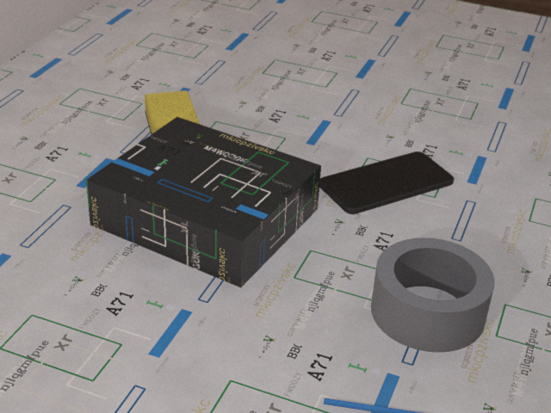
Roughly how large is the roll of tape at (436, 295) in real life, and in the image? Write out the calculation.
True size ≈ 10.4 cm
Opposite edges: (374, 285), (489, 304)
Size in the image = √((489 − 374)² + (304 − 285)²) = 117 px
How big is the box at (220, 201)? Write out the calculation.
True size ≈ 20.3 cm
Opposite edges: (117, 158), (295, 232)
Size in the image = √((295 − 117)² + (232 − 158)²) = 193 px
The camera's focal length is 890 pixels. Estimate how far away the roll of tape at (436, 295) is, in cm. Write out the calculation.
Depth = focal length × true size ÷ size in the image = 890 × 10.4 ÷ 117 = 79.1 cm
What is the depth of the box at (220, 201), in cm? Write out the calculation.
Depth = focal length × true size ÷ size in the image = 890 × 20.3 ÷ 193 = 93.6 cm
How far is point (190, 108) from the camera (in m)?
1.093
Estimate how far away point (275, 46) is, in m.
1.320
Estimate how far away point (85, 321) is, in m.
0.814
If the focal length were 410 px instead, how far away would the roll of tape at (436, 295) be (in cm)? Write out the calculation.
Depth = focal length × true size ÷ size in the image = 410 × 10.4 ÷ 117 = 36.4 cm
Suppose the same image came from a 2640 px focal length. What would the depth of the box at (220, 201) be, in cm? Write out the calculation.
Depth = focal length × true size ÷ size in the image = 2640 × 20.3 ÷ 193 = 277.7 cm
